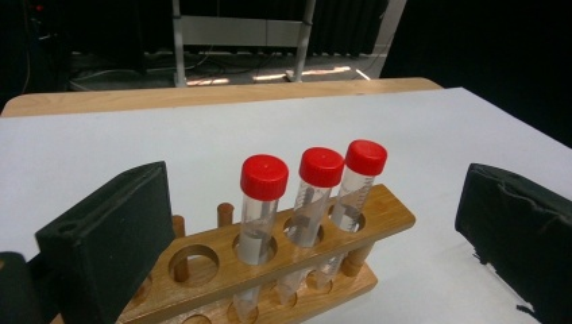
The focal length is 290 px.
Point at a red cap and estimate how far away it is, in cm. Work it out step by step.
Location: (265, 169)
Edges: (242, 174), (286, 181)
Size in pixels = √((286 − 242)² + (181 − 174)²) = 45 px
True size ≈ 1.9 cm
Depth = focal length × true size ÷ size in pixels = 290 × 1.9 ÷ 45 = 12.2 cm
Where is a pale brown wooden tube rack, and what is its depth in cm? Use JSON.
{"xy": [193, 300], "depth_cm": 12.7}
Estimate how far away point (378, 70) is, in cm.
242.0
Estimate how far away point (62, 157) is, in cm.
29.5
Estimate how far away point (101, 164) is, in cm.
29.6
